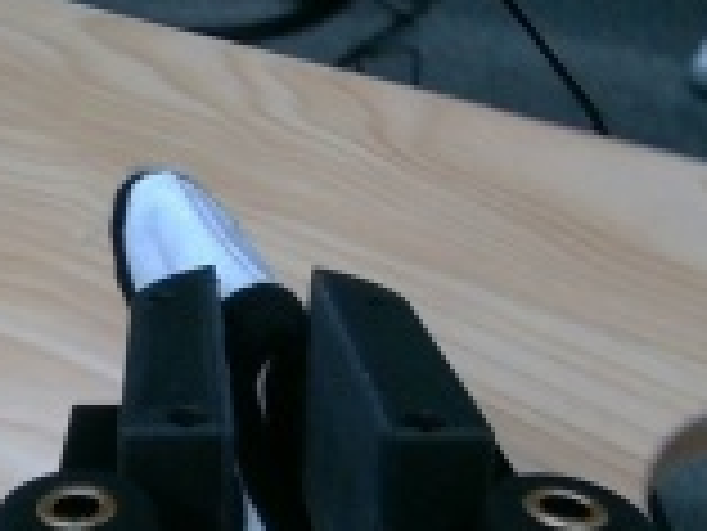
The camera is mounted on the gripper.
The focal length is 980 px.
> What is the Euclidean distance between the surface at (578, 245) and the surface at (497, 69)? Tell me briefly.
Looks like 129.4 cm.
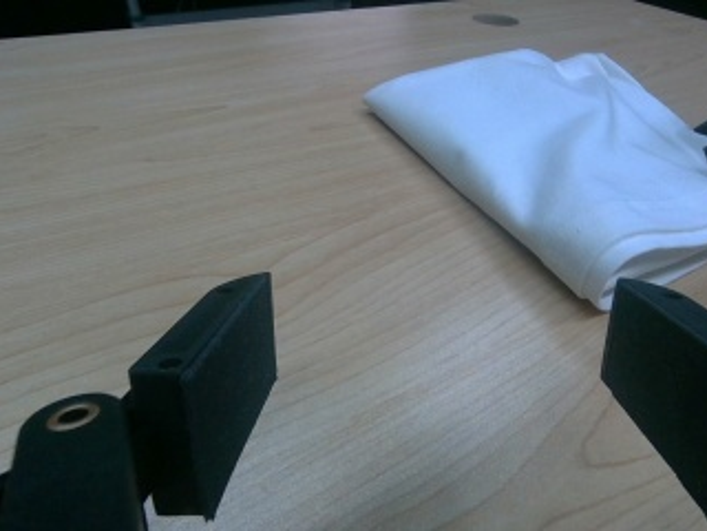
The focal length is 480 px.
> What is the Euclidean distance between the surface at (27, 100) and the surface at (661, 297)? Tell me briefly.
Looks like 35.9 cm.
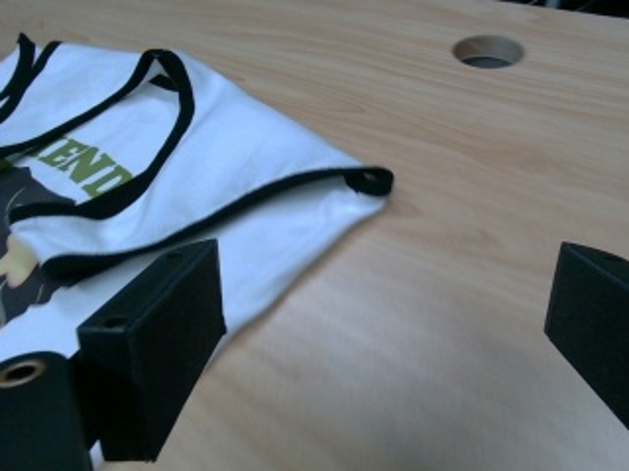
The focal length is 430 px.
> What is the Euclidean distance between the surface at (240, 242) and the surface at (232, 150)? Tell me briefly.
Looks like 5.7 cm.
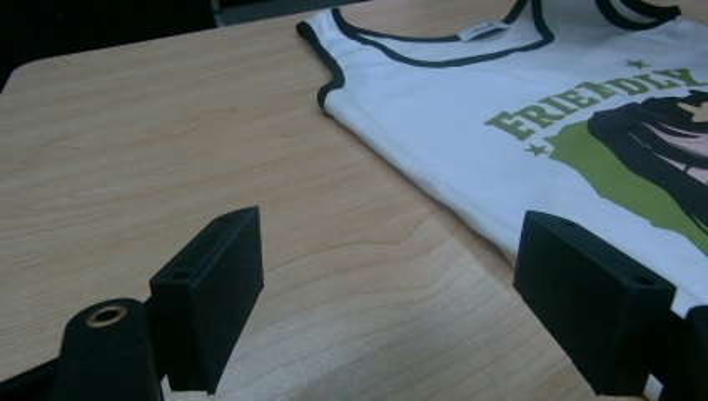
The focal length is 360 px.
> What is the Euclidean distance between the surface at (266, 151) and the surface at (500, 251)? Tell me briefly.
Looks like 14.1 cm.
